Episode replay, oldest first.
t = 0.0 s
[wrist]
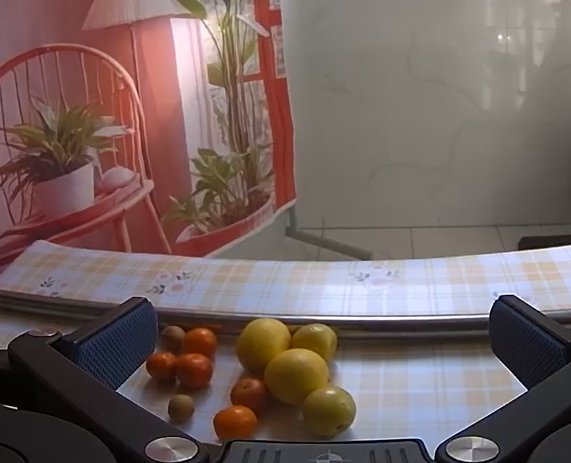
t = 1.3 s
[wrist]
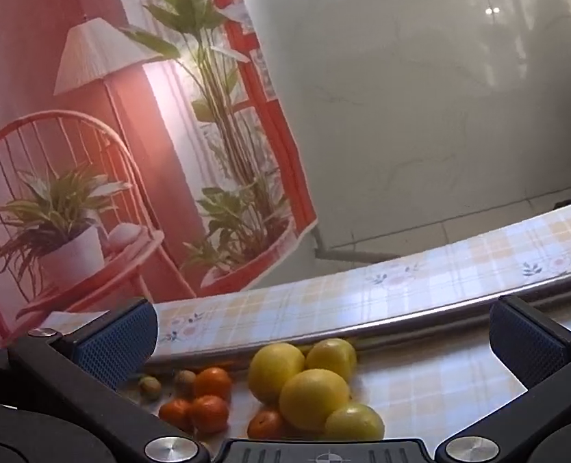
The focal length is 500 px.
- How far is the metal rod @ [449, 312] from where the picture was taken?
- Depth: 46.5 cm.
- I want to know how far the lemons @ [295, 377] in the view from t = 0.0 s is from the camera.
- It's roughly 46.4 cm from the lens.
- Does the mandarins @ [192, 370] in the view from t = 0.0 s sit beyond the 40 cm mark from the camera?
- Yes
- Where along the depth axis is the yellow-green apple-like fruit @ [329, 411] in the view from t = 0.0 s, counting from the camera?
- It's roughly 42.7 cm from the lens.
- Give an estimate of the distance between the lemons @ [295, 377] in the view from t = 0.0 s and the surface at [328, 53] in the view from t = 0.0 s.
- Estimated: 120.3 cm.
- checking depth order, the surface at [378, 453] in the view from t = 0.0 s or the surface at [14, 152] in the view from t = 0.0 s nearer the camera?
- Going with the surface at [378, 453] in the view from t = 0.0 s.
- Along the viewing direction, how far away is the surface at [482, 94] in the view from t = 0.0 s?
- I'd estimate 145.2 cm.
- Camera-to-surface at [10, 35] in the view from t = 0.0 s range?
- It's 77.1 cm away.
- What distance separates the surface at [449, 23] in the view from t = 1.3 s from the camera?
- Looks like 133.5 cm.
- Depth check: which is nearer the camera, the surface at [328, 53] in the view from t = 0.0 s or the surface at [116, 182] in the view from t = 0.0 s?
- The closer one is the surface at [116, 182] in the view from t = 0.0 s.
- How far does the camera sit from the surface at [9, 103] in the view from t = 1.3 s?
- The surface at [9, 103] in the view from t = 1.3 s sits about 82.4 cm away.
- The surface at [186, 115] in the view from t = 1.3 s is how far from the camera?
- 113.5 cm from the camera.
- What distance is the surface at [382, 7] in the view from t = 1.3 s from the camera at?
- Around 134.0 cm.
